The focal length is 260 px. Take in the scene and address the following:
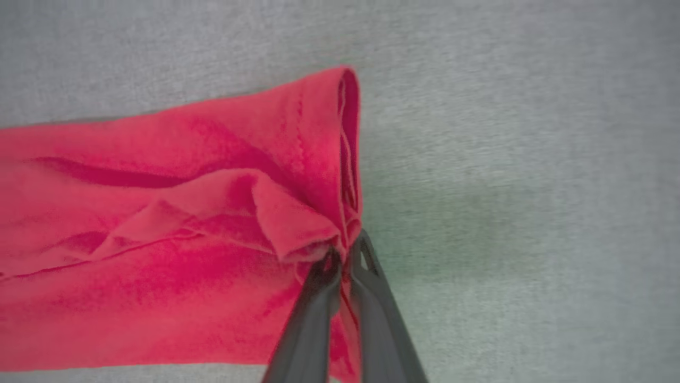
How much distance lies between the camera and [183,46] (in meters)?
0.14

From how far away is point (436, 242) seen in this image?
13.9 cm

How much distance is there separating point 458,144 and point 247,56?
0.12m

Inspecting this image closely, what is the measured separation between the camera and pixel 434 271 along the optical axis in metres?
0.14

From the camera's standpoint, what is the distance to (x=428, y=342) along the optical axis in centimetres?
14.0

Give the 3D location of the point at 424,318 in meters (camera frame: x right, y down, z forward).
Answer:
(0.046, 0.069, 0.140)

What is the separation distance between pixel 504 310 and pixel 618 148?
102 mm

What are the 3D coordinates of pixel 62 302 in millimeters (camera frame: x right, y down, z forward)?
(-159, 65, 143)

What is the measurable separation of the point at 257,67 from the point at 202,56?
0.106 ft

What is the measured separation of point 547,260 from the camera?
0.13m

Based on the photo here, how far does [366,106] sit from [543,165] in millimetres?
96

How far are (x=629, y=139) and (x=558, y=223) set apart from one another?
0.182ft

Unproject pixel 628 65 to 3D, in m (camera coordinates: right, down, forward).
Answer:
(0.148, -0.063, 0.126)

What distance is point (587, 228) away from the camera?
0.13m

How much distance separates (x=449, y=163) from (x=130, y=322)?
196mm

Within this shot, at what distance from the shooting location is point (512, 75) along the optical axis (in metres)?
0.13

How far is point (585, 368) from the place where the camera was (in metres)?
0.14

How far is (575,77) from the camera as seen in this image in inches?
5.04
